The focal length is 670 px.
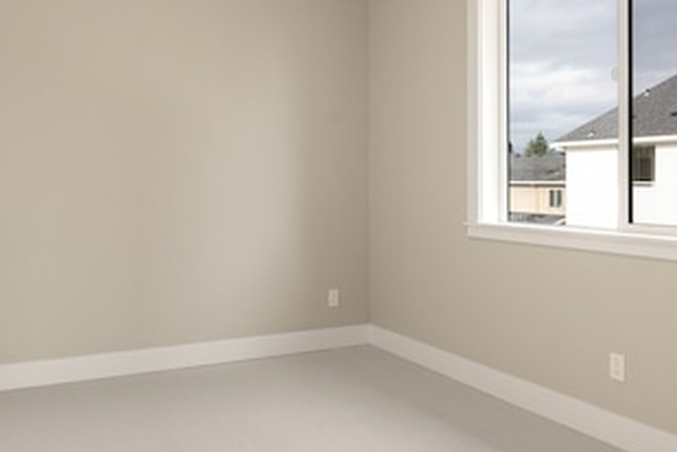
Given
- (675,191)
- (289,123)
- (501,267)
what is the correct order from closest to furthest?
(675,191) < (501,267) < (289,123)

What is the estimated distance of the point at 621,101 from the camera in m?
3.13

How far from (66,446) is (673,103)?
295 centimetres

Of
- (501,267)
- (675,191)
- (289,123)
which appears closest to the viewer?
(675,191)

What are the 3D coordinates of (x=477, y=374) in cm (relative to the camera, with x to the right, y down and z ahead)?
(74, 80, 381)

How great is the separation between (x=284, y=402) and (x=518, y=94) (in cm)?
208

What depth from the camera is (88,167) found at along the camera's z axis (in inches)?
145

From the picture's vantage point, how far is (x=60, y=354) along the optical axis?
367 cm

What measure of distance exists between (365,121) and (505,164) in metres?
1.18

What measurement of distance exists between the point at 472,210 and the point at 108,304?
2.14 meters

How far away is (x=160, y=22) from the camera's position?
3858mm

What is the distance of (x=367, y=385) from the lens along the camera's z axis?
3.81 m

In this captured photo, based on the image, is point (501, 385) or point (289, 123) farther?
point (289, 123)

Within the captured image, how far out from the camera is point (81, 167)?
3659mm

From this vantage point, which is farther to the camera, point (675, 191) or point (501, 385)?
point (501, 385)

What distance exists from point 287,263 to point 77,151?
1521 millimetres

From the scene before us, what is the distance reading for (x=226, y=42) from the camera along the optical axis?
4.10 meters

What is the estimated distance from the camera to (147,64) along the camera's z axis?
3.83m

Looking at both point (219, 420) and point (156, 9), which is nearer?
point (219, 420)

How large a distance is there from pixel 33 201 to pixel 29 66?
741 mm

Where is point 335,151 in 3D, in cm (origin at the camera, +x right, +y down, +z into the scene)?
(-4, -51, 456)

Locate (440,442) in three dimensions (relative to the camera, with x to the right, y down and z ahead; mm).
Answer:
(426, 932, 3035)

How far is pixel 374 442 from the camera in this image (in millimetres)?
3017
